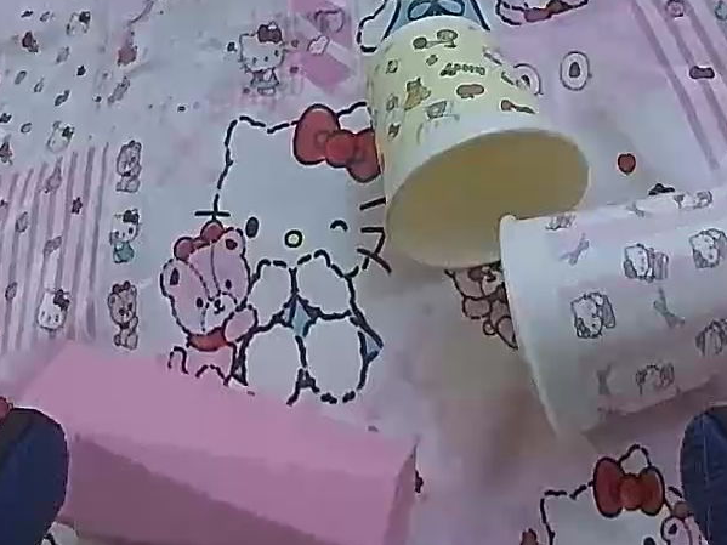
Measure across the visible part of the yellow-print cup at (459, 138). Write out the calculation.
Real size ≈ 5.8 cm
Endpoints: (387, 197), (525, 86)
Apparent size = √((525 - 387)² + (197 - 86)²) = 177 px
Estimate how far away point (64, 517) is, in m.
0.20
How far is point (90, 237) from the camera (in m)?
0.32
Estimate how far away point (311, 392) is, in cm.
26.0
